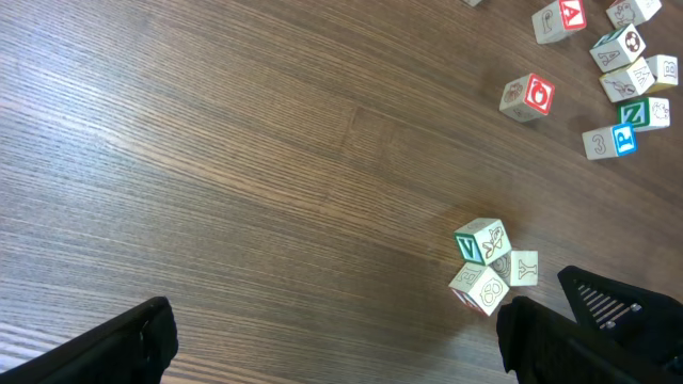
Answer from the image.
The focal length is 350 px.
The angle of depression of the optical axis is 72 degrees.
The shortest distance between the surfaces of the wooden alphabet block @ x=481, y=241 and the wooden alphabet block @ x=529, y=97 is 10.2 cm.
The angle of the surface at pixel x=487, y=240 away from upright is 89 degrees.
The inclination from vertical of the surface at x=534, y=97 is 89 degrees.
